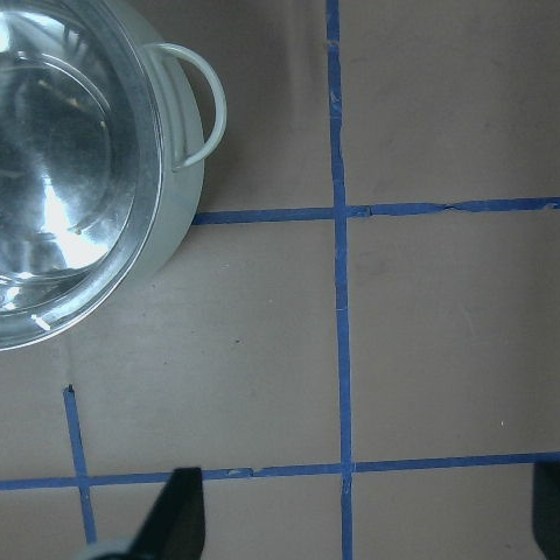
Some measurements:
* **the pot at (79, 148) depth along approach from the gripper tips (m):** 0.254
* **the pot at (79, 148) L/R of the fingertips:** left
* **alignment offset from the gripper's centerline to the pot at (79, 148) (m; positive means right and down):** -0.193, -0.127
